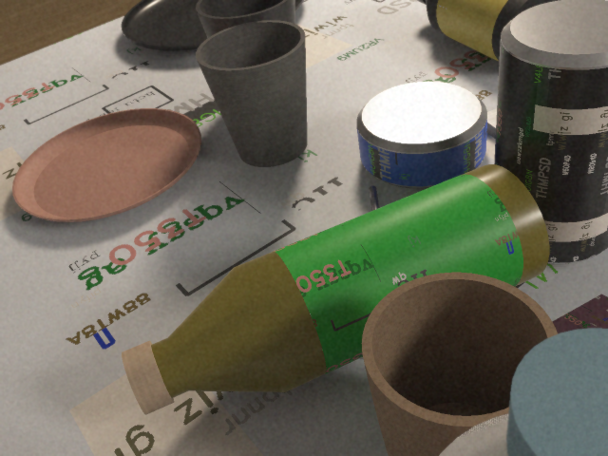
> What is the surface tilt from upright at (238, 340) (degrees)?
41
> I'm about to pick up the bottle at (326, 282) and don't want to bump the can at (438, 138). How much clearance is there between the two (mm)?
45
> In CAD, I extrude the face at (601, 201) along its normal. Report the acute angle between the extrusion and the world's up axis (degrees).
90
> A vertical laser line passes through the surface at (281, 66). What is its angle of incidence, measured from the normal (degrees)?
83
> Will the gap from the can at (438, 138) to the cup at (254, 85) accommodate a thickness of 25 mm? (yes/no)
Yes.
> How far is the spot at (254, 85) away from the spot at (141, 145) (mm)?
140
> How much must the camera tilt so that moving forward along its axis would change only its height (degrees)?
50
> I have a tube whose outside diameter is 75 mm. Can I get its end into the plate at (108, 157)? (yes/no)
Yes.
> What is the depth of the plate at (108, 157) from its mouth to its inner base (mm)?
9
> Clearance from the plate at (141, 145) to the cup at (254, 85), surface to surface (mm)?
25
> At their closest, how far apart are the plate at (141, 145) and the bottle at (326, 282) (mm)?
139
